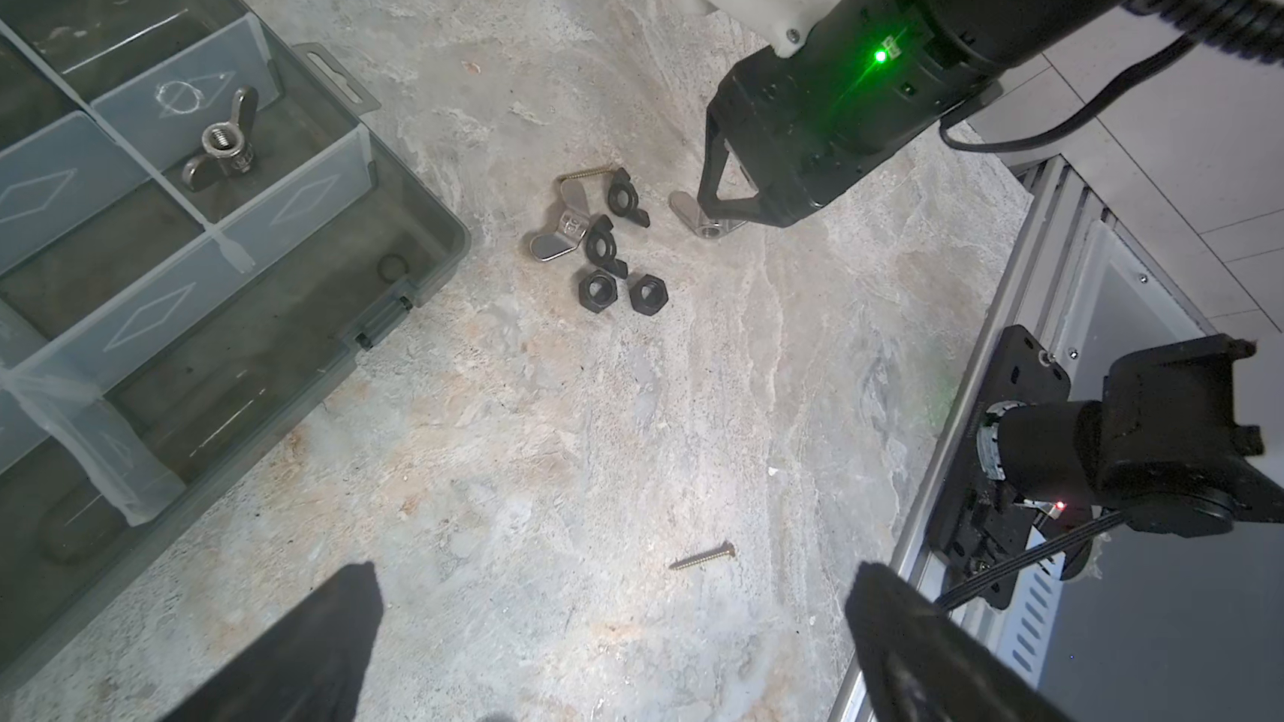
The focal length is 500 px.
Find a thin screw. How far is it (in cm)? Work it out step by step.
Position in the image: (701, 557)
Edge pixels: (671, 562), (735, 547)
Span in the image = sqrt((735 - 671)**2 + (562 - 547)**2) = 66 px
Real span ~ 4.0 cm
Depth = focal length * real span / span in the image = 500 * 4.0 / 66 = 30.3 cm
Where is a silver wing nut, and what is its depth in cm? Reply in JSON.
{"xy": [219, 148], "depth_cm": 24.3}
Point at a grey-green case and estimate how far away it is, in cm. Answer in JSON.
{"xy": [418, 227], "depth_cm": 27.2}
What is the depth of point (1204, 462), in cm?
25.6
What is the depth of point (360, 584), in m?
0.087
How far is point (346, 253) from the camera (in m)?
0.264
